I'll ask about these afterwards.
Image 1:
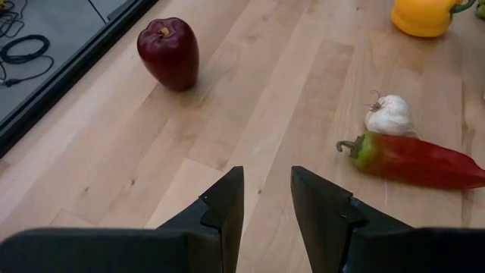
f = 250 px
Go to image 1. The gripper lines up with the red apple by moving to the left.
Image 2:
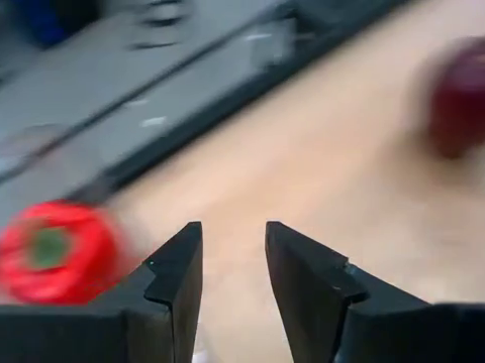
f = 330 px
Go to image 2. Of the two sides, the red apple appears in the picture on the right.
